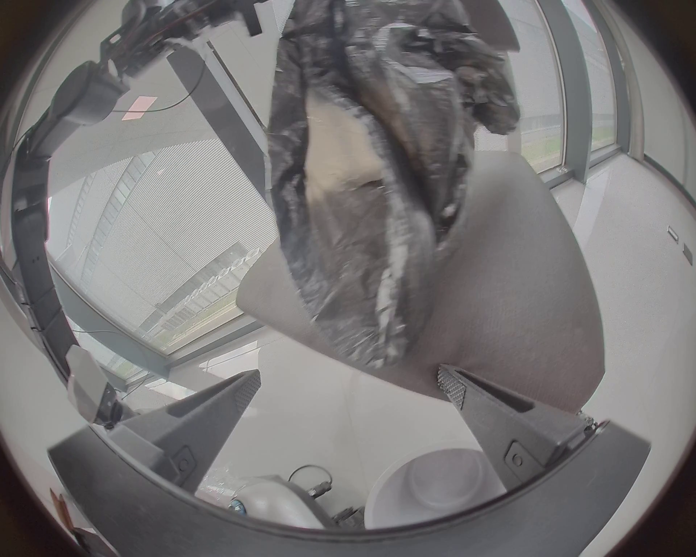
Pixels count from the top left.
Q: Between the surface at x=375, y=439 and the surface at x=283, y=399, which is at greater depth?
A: the surface at x=283, y=399
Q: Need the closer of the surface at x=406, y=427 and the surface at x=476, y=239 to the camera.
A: the surface at x=476, y=239
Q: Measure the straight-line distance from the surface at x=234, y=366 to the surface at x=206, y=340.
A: approximately 326 mm
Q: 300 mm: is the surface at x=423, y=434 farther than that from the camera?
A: yes
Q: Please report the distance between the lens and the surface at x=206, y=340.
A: approximately 913 mm
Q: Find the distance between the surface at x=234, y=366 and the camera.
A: approximately 769 mm
